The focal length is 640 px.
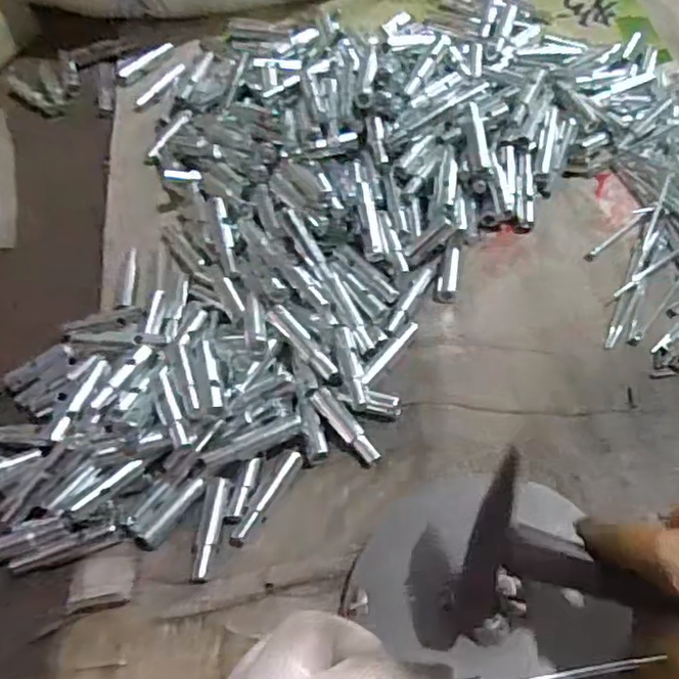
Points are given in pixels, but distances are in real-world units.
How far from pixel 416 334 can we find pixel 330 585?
0.151m

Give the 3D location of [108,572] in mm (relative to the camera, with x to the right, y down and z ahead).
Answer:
(-107, 116, 337)

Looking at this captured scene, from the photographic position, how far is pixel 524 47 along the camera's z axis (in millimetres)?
490

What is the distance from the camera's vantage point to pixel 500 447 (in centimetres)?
32.6

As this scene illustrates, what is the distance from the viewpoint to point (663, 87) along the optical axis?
456mm

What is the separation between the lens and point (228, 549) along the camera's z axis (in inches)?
12.94

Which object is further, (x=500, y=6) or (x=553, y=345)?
(x=500, y=6)

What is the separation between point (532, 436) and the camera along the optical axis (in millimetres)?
328

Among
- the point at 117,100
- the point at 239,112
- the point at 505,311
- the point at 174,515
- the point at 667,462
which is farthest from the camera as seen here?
the point at 117,100

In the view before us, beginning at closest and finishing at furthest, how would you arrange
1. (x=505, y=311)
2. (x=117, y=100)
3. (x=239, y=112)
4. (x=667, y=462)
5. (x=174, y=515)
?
(x=667, y=462) < (x=174, y=515) < (x=505, y=311) < (x=239, y=112) < (x=117, y=100)

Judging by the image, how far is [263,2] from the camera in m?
0.600

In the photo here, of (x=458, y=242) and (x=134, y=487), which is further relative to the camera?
(x=458, y=242)

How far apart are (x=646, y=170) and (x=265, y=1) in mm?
365

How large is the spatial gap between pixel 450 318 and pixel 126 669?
0.243 meters

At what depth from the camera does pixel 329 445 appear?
34.9cm

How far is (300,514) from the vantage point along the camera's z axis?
33.2 centimetres

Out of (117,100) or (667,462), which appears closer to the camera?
(667,462)

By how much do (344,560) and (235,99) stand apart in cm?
35.6

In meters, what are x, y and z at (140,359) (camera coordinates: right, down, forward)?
(-0.103, 0.013, 0.386)

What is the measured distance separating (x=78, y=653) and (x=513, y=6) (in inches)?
20.98

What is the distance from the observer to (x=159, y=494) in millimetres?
350

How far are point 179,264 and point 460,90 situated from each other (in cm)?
22.3

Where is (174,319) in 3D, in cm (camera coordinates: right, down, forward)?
(-9.2, -1.0, 41.7)
